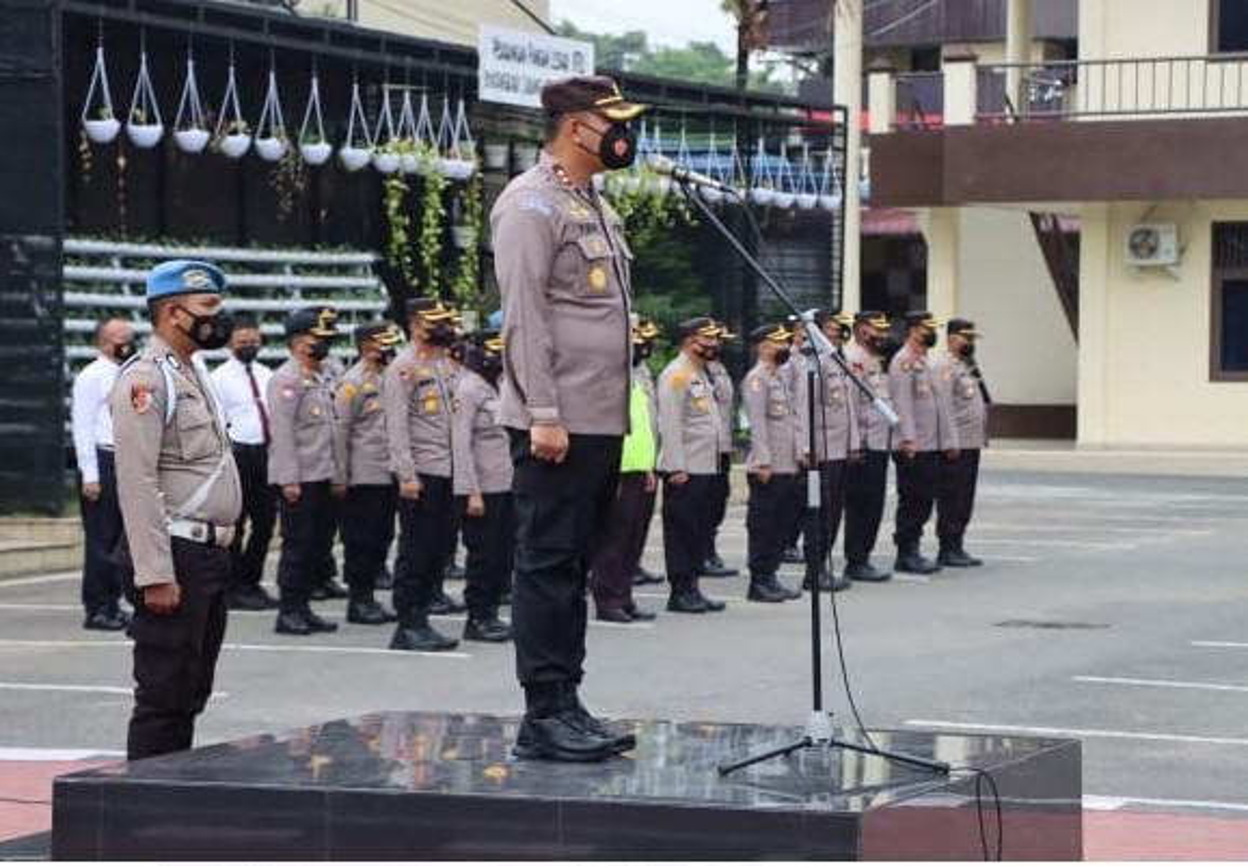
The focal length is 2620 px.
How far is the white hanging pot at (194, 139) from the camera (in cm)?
2134.4
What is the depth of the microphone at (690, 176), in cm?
818.4
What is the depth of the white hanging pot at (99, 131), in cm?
2068.8
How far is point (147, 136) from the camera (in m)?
21.031
